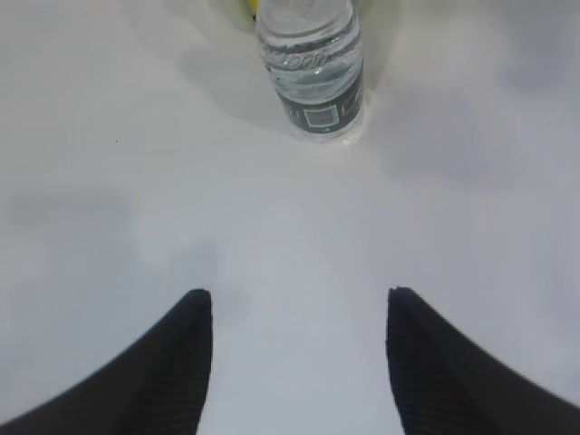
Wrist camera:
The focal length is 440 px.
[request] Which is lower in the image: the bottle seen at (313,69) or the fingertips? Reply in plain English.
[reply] The fingertips are lower in the image.
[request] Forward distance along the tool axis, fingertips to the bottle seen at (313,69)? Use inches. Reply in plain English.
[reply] Along the gripper's pointing direction, the bottle seen at (313,69) lies ahead of the fingertips by 5.9 in.
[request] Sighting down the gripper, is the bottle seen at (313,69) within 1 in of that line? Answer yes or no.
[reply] no
